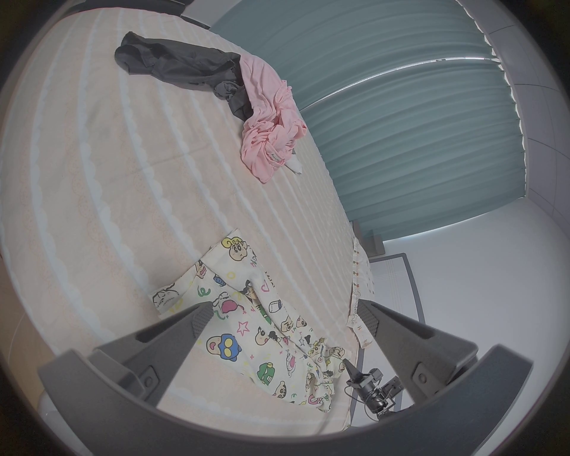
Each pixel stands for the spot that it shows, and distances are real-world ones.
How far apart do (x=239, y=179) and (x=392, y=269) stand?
152.8cm

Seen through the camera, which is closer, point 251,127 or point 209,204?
point 209,204

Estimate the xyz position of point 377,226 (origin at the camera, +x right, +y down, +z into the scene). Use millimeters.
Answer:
(1077, -18, 1618)

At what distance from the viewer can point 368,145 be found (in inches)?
47.40

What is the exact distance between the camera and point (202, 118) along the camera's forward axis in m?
0.260

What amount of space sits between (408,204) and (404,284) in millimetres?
830

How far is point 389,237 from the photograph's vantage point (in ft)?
5.318

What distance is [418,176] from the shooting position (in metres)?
1.153

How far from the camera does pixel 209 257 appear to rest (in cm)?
19.8

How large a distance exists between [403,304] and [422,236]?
91.4 centimetres

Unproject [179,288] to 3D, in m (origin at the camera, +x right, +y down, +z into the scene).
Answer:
(-0.122, 0.070, 0.151)

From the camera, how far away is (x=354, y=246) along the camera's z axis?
45.26 inches

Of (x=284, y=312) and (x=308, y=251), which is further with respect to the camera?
(x=308, y=251)

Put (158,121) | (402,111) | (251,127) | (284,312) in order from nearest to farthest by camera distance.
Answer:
(158,121), (284,312), (251,127), (402,111)

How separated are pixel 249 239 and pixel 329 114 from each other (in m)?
1.450

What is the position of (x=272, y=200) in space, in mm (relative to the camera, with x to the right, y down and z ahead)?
(-30, -74, 404)

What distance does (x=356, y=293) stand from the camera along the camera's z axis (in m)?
0.806

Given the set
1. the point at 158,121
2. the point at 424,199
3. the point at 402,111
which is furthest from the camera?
the point at 424,199

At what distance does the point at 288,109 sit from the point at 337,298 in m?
0.716

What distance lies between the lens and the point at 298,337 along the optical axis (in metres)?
0.310

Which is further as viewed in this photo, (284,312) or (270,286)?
(284,312)

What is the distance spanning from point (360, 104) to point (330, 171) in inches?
27.55

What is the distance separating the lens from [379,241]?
1593 millimetres
